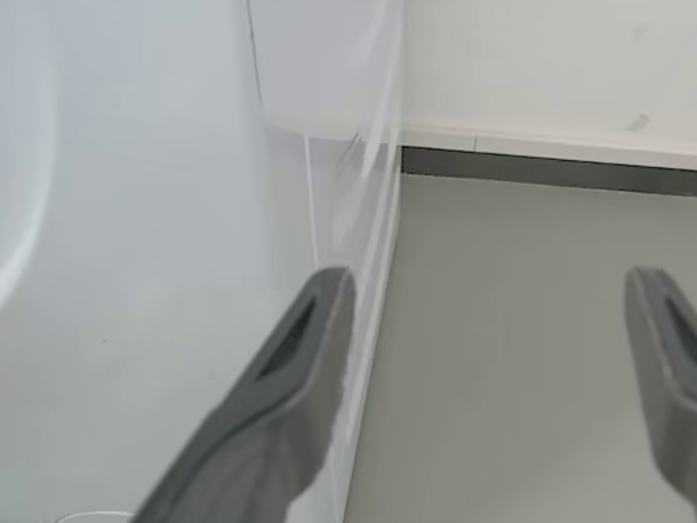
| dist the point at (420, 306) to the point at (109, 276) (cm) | 49.2 |
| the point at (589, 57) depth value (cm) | 80.5 |
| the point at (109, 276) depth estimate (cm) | 30.9 |
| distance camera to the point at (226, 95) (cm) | 24.2 |
